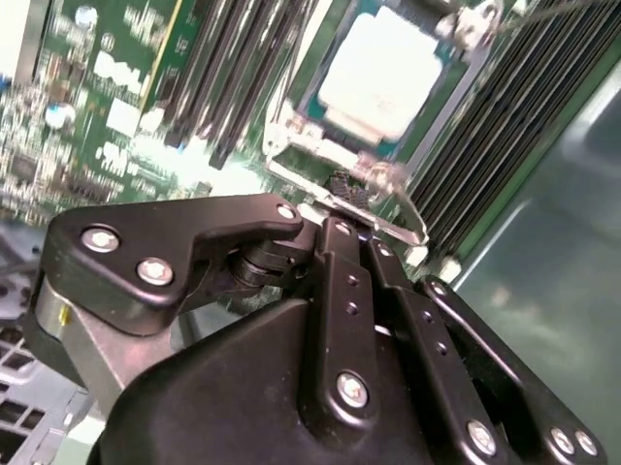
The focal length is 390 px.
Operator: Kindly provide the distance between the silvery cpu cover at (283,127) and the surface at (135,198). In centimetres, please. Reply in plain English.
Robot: The distance from the silvery cpu cover at (283,127) to the surface at (135,198) is 8.4 cm.
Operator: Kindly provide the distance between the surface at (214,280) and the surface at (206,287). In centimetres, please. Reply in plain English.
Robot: The distance from the surface at (214,280) to the surface at (206,287) is 0.4 cm.
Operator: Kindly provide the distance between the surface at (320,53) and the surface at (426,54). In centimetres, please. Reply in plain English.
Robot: The distance from the surface at (320,53) to the surface at (426,54) is 4.5 cm.
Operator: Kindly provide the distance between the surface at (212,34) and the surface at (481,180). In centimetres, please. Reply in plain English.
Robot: The distance from the surface at (212,34) to the surface at (481,180) is 14.1 cm.
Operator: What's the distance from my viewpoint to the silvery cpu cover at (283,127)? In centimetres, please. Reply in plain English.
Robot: The distance from the camera to the silvery cpu cover at (283,127) is 17.5 cm.
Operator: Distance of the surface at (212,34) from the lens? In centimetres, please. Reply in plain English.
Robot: Along the camera's viewing axis, the surface at (212,34) is 15.9 cm out.
